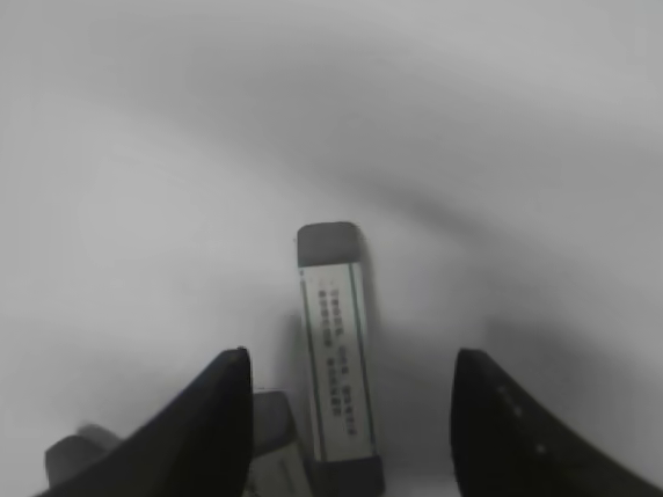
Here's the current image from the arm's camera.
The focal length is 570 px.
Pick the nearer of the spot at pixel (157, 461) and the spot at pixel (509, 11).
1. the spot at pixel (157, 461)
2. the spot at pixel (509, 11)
1.
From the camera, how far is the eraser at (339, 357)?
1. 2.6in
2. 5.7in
2.
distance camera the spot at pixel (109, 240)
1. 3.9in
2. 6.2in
2.
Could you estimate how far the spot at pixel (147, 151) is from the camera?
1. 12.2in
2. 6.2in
2.
